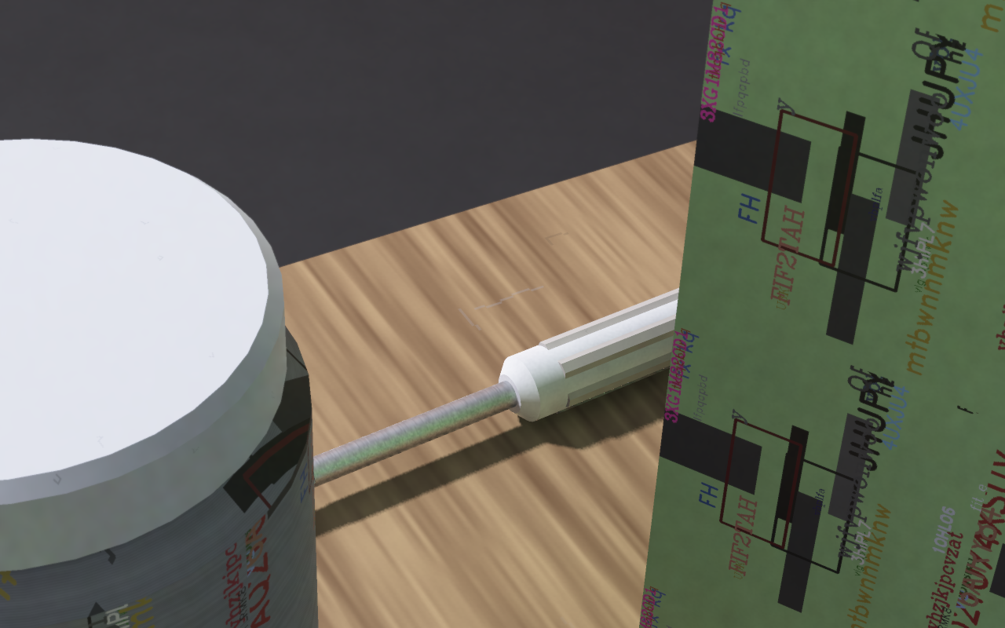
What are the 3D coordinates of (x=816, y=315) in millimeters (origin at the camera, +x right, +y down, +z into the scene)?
(45, 0, 295)

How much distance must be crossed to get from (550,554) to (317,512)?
0.048 meters

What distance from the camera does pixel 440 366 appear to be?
456 millimetres

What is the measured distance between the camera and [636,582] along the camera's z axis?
0.408 meters

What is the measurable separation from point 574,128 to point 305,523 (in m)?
1.505

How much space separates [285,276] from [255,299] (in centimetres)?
21.4

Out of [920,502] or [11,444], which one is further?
[920,502]

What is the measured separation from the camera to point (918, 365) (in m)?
0.290

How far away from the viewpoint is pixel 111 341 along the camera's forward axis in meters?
0.257

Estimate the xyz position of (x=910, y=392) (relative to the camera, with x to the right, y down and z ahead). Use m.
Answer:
(0.058, 0.011, 0.294)

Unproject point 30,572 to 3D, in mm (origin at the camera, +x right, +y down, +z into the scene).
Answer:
(-57, 31, 247)

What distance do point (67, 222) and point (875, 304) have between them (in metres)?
0.112

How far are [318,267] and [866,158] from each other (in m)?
0.225

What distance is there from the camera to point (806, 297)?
0.964 feet

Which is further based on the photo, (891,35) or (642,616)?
(642,616)

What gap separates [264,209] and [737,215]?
139.4 cm

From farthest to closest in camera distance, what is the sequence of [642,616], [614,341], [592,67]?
[592,67], [614,341], [642,616]

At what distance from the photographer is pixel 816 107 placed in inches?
10.83

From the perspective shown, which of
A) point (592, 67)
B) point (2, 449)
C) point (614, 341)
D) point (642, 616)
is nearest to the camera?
point (2, 449)

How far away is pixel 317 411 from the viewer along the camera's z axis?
0.443m

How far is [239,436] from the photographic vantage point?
25.6 centimetres

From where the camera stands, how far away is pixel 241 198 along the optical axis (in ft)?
5.496

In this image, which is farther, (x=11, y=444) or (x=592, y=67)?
(x=592, y=67)
